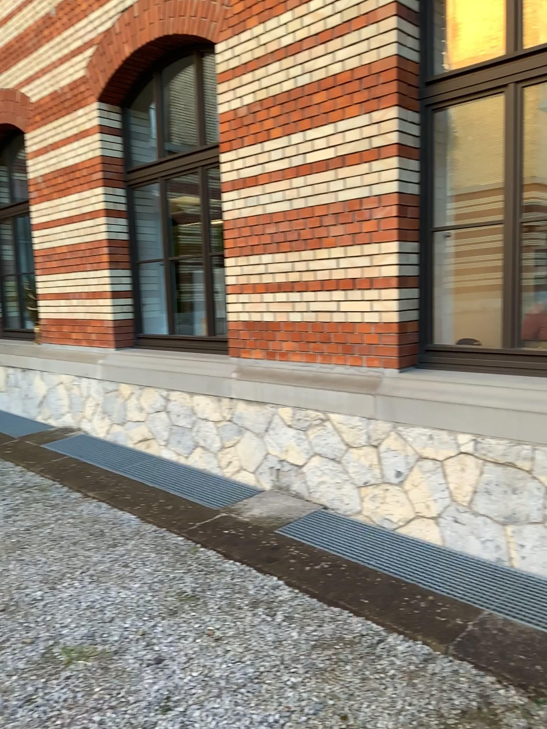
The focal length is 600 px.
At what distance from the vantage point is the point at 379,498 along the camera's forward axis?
149 inches

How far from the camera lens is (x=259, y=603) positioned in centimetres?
290

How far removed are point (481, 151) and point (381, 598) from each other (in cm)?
288

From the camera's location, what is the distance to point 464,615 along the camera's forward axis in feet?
8.82

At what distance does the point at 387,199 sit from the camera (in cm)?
366

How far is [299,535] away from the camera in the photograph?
362 cm

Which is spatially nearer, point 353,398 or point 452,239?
point 353,398

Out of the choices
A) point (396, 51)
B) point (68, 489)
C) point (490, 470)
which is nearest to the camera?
point (490, 470)

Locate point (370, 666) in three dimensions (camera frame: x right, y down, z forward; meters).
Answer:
(0.39, 1.24, 2.41)

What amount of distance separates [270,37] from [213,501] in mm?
3251

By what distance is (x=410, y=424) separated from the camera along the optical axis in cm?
356

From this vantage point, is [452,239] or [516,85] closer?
[516,85]

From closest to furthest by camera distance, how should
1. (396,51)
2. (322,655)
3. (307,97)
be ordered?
1. (322,655)
2. (396,51)
3. (307,97)

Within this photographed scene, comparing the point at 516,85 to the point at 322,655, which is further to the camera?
the point at 516,85

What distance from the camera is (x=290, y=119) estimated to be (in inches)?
161

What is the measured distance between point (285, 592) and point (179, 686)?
79cm

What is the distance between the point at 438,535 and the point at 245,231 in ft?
8.25

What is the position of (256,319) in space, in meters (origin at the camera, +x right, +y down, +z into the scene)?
(-0.12, -0.28, 4.53)

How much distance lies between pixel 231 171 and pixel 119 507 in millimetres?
2592

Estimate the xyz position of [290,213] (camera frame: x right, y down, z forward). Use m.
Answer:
(0.13, -0.99, 4.18)

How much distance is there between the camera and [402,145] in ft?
11.9

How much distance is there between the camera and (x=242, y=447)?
4.62m

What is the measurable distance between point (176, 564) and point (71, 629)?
73 centimetres
